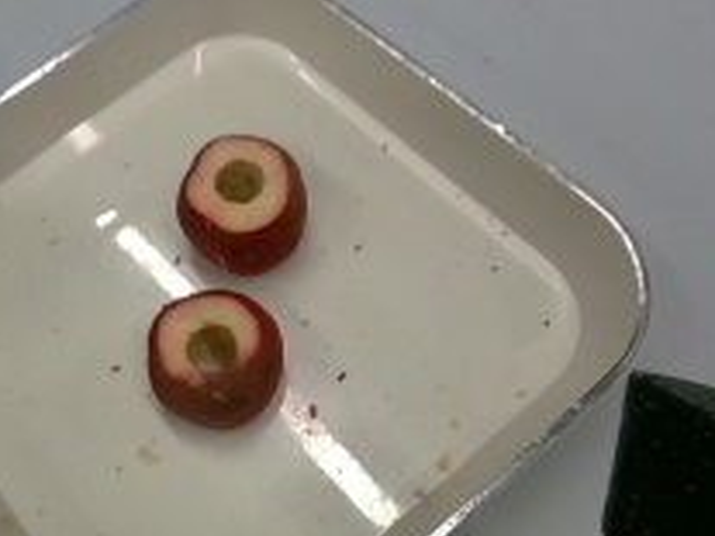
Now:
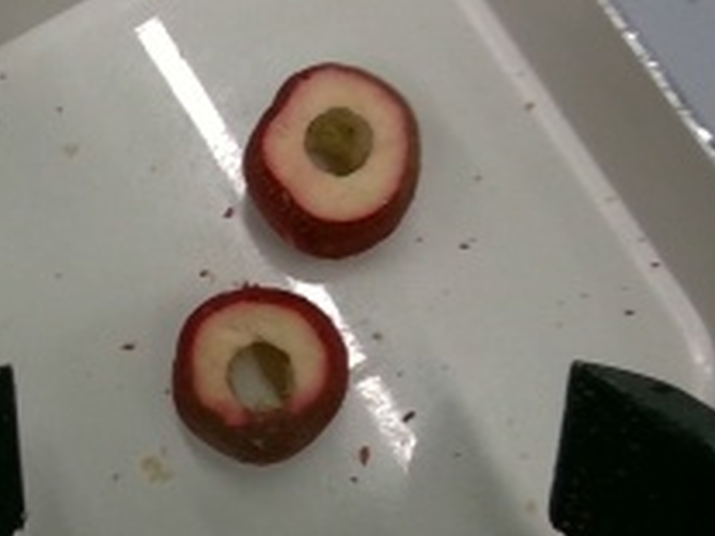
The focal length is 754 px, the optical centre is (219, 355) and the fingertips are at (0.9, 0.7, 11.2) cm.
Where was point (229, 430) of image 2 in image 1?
[194, 392]
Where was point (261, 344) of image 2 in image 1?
[208, 329]
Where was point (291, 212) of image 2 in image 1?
[215, 234]
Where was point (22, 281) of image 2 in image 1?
[28, 340]
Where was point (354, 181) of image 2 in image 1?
[255, 204]
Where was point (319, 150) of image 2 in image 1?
[230, 195]
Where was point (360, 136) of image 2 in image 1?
[256, 179]
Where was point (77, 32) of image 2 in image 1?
[50, 167]
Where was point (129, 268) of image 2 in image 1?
[108, 313]
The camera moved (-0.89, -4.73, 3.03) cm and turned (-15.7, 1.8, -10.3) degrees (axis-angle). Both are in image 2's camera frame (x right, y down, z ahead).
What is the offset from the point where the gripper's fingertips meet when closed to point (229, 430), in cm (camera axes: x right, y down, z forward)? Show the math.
In image 1: (194, 392)
Lens distortion: small
Corrected for the turn = (194, 392) rotated by (15.7, -1.8, 10.3) degrees = (182, 176)
Parallax in y = 176 − 430 = -254 px
Pixels from centre = 176 − 355 = -179 px
Depth = (focal length × move down − pixels from centre × move ahead) / parallax = (754 × (-4.73) − (-179) × 3.03) / (-254) = (-3566.42 − (-542.37)) / (-254) = -3024.05 / (-254) = 11.9 cm
Right of the camera = (x − centre x) × depth / focal length = (229 − 219) × 11.9 / 754 = 0.2 cm
Down from the camera = (y − centre y) × depth / focal length = (430 − 355) × 11.9 / 754 = 1.2 cm
Offset = (right, down, depth) − fingertips = (0.2, 1.2, 11.9) − (0.9, 0.7, 11.2) = (-0.7, 0.5, 0.7) cm
Between the fingers? yes
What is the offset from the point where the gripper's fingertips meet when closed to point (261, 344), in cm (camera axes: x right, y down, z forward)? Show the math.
In image 1: (208, 329)
Lens distortion: small
Corrected for the turn = (208, 329) rotated by (15.7, -1.8, 10.3) degrees = (207, 112)
Parallax in y = 112 − 344 = -232 px
Pixels from centre = 112 − 355 = -243 px
Depth = (focal length × move down − pixels from centre × move ahead) / parallax = (754 × (-4.73) − (-243) × 3.03) / (-232) = (-3566.42 − (-736.29)) / (-232) = -2830.13 / (-232) = 12.2 cm
Right of the camera = (x − centre x) × depth / focal length = (261 − 219) × 12.2 / 754 = 0.7 cm
Down from the camera = (y − centre y) × depth / focal length = (344 − 355) × 12.2 / 754 = -0.2 cm
Offset = (right, down, depth) − fingertips = (0.7, -0.2, 12.2) − (0.9, 0.7, 11.2) = (-0.2, -0.9, 1.0) cm
Between the fingers? maybe
